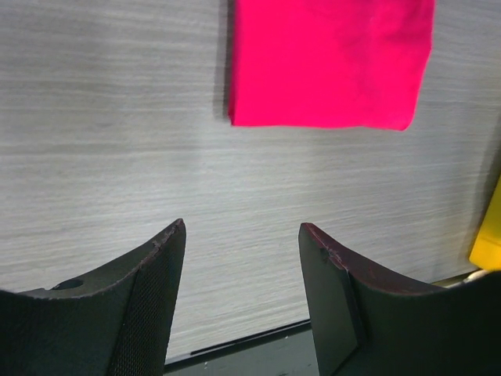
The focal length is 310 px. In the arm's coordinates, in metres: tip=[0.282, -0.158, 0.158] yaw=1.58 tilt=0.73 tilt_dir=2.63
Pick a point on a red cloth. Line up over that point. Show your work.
Red cloth: pixel (318, 63)
Where the gripper would land: (180, 171)
Offset right in the picture ≈ 0.127 m
Offset up in the picture ≈ 0.095 m
Picture right, in the arm's axes = (cos(yaw), sin(yaw)) = (cos(1.58), sin(1.58)) = (-0.009, 1.000)
Picture up, in the arm's axes = (-sin(yaw), cos(yaw)) = (-1.000, -0.009)
Move = offset right · picture right + offset up · picture up = 0.127 · (-0.009, 1.000) + 0.095 · (-1.000, -0.009) = (-0.096, 0.126) m
New position = tip + move = (0.282, -0.158) + (-0.096, 0.126) = (0.186, -0.032) m
Distance to move = √((-0.096)² + 0.126²) = 0.158 m
Lined up already (within 0.02 m)? 0.158 ≥ 0.02, so no
